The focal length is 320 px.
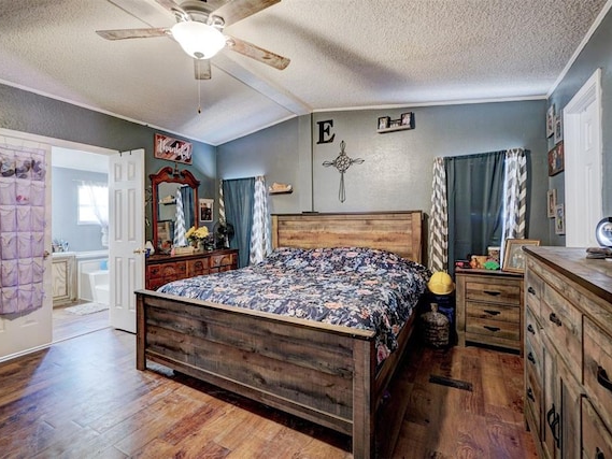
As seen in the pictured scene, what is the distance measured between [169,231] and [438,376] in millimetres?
3674

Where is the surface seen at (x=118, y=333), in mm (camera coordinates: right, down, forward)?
(-2193, 1221, 3699)

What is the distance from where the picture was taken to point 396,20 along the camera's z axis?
2234 mm

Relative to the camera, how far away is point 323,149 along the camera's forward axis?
4.53 m

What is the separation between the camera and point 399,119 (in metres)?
4.04

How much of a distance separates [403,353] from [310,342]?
1.35 meters

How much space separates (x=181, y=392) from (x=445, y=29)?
3.27 meters

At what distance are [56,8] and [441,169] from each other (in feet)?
12.2

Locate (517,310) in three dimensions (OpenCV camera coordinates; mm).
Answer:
(2020, 771, 3146)

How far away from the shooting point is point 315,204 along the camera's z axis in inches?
180

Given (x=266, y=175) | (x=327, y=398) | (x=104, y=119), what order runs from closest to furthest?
(x=327, y=398) → (x=104, y=119) → (x=266, y=175)

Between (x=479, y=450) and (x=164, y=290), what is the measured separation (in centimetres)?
247

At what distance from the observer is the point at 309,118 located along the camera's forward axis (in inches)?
178

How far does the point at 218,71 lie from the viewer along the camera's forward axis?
3194 millimetres

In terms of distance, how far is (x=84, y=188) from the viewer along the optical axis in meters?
5.91

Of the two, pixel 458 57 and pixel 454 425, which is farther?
pixel 458 57

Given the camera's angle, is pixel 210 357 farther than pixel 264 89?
No

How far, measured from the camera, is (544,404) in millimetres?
1474

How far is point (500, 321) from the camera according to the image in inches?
126

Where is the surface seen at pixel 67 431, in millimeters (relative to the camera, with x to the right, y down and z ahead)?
(-1488, 1259, 1958)

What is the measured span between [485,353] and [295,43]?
331 cm

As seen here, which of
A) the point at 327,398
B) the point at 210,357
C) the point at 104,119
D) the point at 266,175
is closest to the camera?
the point at 327,398

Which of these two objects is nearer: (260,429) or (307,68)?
(260,429)
